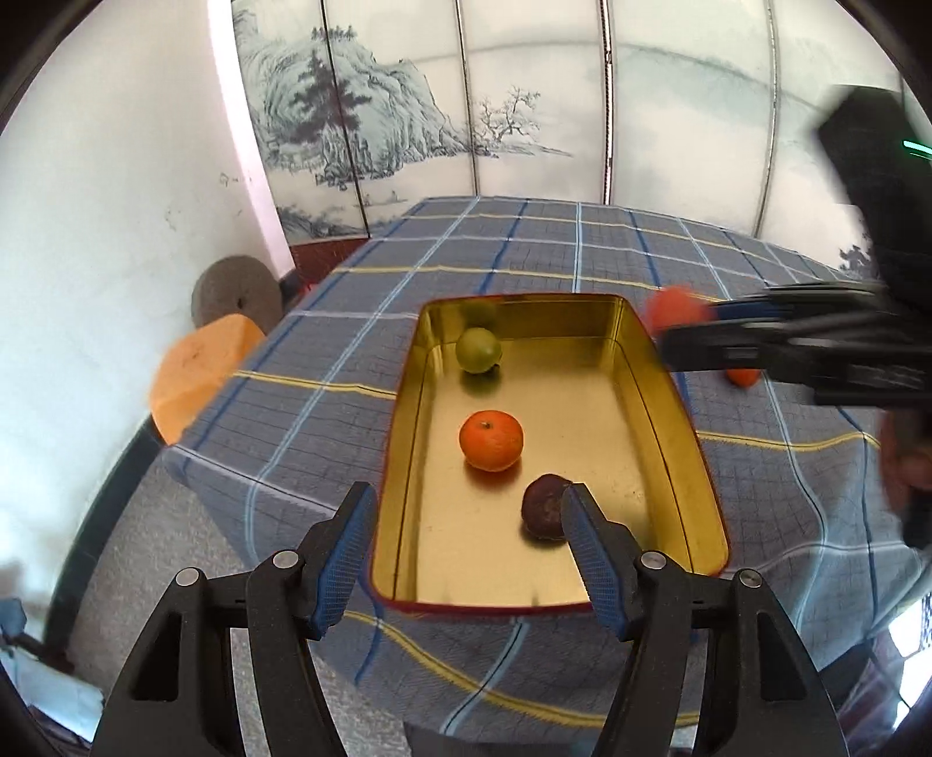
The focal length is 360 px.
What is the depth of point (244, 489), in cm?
23.6
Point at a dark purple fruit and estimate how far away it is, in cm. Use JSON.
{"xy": [543, 505], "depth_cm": 18.8}
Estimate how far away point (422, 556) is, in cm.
19.8
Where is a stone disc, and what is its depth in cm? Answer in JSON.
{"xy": [236, 292], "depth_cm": 129.1}
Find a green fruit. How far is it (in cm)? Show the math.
Position in the image: (478, 350)
Edges: (455, 351), (502, 351)
Apparent span = 502 - 455 = 47 px
True span ~ 3.8 cm
Distance from the camera = focal length * true span / apparent span = 360 * 3.8 / 47 = 29.1 cm
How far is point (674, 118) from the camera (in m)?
0.62
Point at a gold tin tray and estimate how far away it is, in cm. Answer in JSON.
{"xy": [583, 408], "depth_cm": 26.5}
